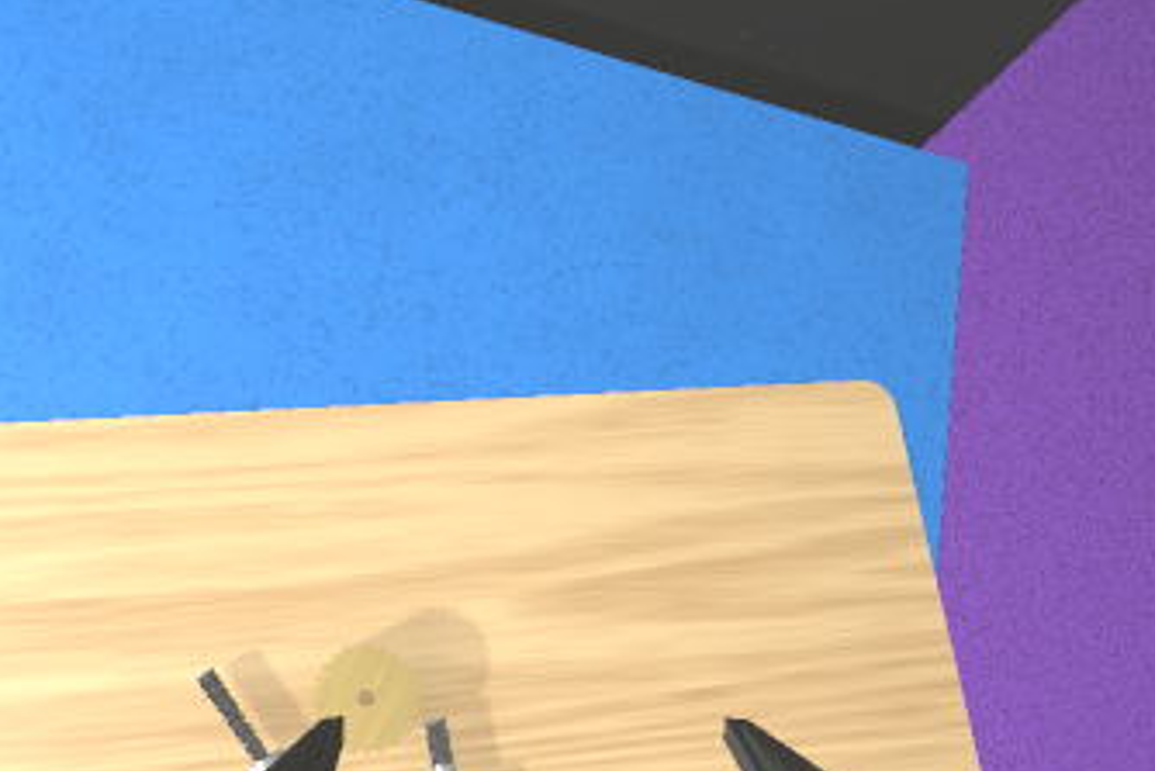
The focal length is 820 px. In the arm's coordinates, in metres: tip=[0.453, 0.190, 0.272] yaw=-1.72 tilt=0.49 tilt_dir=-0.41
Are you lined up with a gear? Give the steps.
Gear: at (368, 675)
Going straight down, the gripper lands at: (417, 694)
Error right in the picture ≈ -0.025 m
Error up in the picture ≈ 0.009 m
Picture right, in the arm's axes = (cos(yaw), sin(yaw)) = (cos(-1.72), sin(-1.72)) = (-0.149, -0.989)
Picture up, in the arm's axes = (-sin(yaw), cos(yaw)) = (0.989, -0.149)
Move = error right × picture right + error up × picture up = -0.025 × (-0.149, -0.989) + 0.009 × (0.989, -0.149) = (0.013, 0.023) m
New position = tip + move = (0.453, 0.190) + (0.013, 0.023) = (0.466, 0.213) m
Distance to move = √(0.013² + 0.023²) = 0.026 m
Lined up (within 0.02 m)? 0.026 ≥ 0.02, so no
